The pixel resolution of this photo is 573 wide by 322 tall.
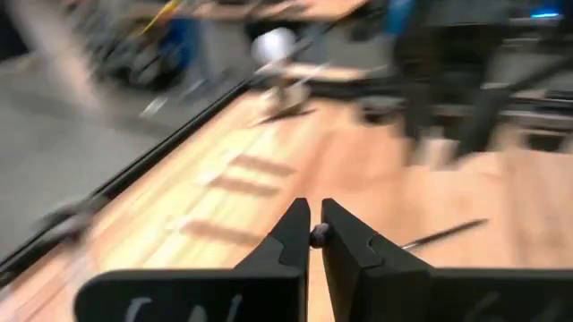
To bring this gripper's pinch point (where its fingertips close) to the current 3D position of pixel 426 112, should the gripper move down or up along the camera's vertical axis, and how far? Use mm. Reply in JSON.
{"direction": "up", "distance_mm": 63}

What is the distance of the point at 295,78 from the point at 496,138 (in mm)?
523

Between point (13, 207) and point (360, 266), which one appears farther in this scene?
point (13, 207)

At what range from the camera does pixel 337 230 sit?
79mm

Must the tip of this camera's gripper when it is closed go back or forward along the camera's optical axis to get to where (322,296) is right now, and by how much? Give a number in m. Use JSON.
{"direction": "forward", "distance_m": 0.186}

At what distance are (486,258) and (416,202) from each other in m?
0.100

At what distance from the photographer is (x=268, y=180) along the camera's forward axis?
0.445m

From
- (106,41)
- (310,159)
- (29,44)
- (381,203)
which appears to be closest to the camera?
(381,203)

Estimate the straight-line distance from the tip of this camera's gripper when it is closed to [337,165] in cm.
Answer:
35.7

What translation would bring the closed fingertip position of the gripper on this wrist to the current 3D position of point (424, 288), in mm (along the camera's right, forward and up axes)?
(8, -71, 2)

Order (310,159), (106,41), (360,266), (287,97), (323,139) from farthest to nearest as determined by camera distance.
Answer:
(106,41) → (287,97) → (323,139) → (310,159) → (360,266)

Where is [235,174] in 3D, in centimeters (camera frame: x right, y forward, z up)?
(-8.5, 46.0, -1.8)

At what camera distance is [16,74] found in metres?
3.692

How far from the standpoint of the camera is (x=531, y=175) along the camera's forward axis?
41.0 cm

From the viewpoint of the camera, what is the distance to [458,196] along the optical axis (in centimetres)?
39.0

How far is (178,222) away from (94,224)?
121 mm

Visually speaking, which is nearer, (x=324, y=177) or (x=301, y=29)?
(x=324, y=177)

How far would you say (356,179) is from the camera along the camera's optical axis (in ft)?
1.411

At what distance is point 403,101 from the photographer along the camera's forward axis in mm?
269

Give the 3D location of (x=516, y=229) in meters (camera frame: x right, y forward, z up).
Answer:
(0.271, 0.342, -0.079)

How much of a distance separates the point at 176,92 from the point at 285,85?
8.800 ft

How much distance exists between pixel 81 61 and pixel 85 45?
1.007 m

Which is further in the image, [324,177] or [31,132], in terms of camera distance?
[31,132]

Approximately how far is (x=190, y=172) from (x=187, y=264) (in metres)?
0.177

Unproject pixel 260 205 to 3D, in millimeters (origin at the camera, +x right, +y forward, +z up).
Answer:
(-40, 404, -58)

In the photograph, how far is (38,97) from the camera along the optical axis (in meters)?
3.093

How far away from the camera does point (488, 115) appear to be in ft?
0.750
